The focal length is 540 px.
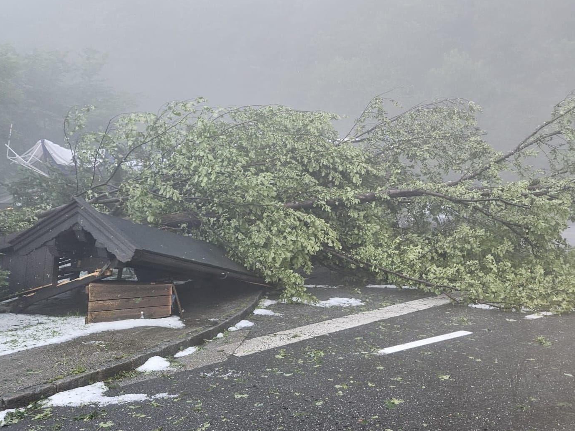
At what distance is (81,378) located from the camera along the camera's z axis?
4.46m

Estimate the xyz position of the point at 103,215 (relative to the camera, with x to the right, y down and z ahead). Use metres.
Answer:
(-2.17, 0.01, 6.52)

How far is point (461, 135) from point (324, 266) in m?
4.45

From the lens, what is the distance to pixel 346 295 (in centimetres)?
860

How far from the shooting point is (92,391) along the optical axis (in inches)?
171

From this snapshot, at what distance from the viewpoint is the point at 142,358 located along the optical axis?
16.6 feet

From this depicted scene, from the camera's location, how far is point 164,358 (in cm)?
521

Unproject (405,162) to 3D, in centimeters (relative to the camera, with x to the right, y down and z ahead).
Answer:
(263, -118, 1197)

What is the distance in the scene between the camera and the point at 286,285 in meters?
8.05

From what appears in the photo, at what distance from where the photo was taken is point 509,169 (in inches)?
436

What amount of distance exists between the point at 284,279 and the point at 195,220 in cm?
209

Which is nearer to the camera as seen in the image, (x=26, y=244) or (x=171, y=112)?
(x=26, y=244)

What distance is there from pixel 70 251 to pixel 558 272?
712 centimetres

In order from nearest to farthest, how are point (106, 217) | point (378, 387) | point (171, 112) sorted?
point (378, 387)
point (106, 217)
point (171, 112)

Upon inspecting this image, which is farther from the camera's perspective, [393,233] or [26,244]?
[393,233]

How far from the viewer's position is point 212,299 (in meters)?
8.01

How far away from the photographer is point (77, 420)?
150 inches

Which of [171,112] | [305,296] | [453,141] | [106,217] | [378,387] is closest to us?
[378,387]

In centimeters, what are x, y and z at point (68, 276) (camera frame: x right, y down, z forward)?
(-320, 90, 806)

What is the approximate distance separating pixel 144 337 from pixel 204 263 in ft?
5.16

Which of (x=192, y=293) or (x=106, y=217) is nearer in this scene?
(x=106, y=217)

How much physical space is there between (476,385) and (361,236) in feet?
16.6

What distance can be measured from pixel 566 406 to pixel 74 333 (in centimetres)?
484
